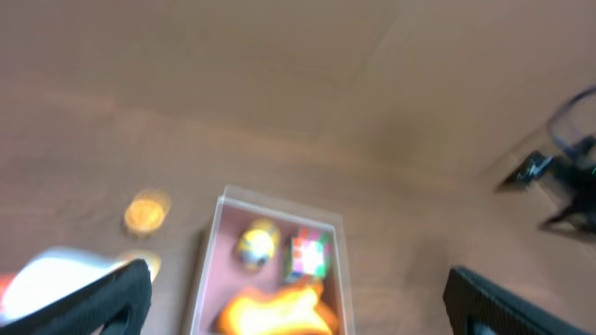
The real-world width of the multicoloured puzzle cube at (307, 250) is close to 0.070 m.
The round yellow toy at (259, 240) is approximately 0.076 m in width.
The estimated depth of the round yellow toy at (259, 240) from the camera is 0.451 m.
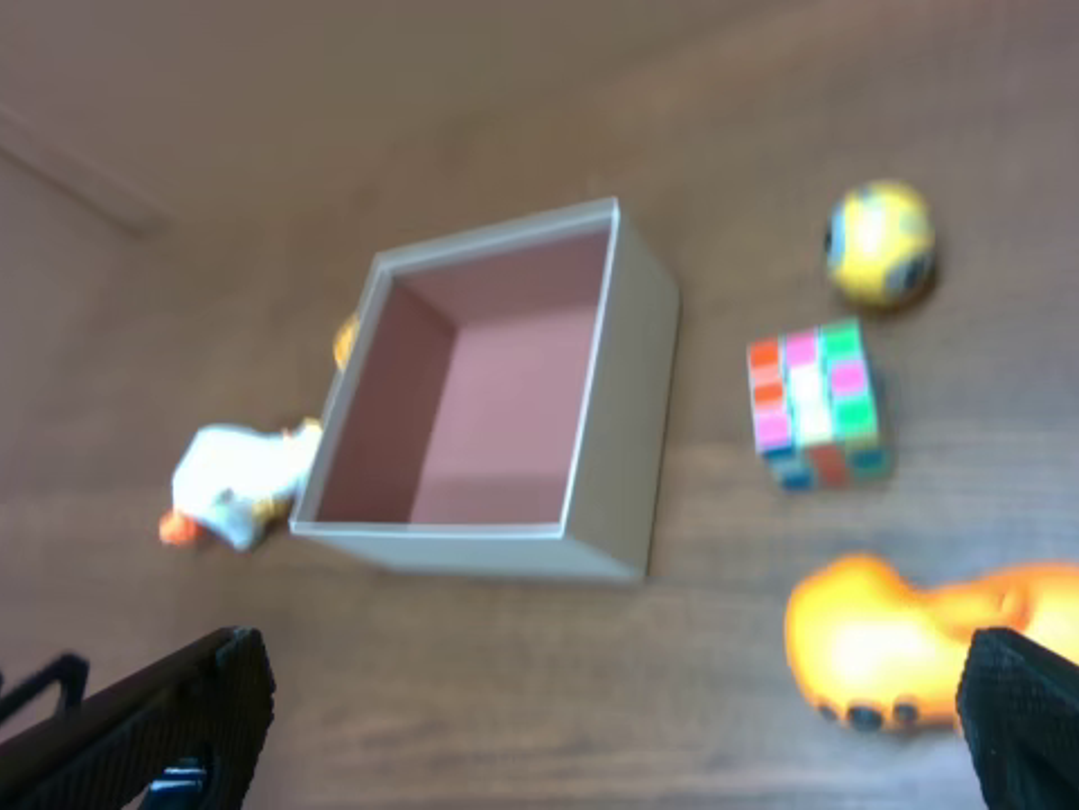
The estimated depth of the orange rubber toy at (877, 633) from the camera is 0.282 m.
